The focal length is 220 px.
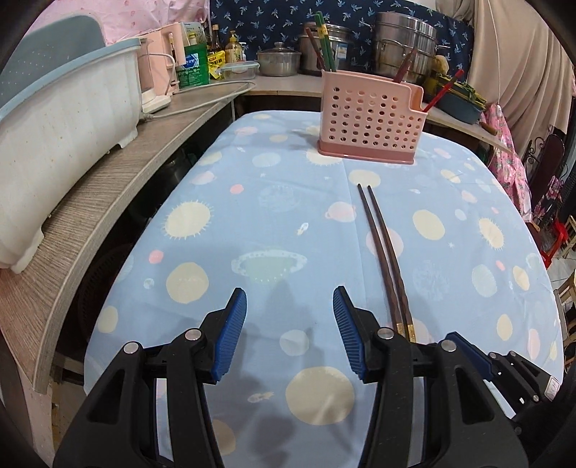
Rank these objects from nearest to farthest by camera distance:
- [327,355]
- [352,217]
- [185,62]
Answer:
[327,355] → [352,217] → [185,62]

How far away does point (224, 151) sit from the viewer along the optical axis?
1.209ft

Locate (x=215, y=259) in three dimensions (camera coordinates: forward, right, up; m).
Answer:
(0.222, -0.077, -0.027)

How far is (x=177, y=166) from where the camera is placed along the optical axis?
1.612 ft

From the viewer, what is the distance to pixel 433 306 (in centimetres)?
18.2

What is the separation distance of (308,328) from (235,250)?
11.0cm

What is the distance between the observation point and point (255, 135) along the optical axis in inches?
16.13

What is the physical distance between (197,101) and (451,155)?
24.55 inches

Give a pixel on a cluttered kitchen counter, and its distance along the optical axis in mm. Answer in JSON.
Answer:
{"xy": [119, 180], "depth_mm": 216}

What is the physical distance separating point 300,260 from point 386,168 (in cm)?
23.6

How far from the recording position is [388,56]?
58.0cm

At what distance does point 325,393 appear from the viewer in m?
0.14

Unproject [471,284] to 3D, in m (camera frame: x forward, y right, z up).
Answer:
(0.192, 0.218, -0.061)

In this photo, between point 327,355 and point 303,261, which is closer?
point 327,355

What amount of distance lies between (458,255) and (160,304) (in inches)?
13.71

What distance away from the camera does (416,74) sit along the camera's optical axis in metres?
0.59

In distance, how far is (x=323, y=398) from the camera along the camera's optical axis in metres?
0.14

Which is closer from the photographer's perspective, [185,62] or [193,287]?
[193,287]
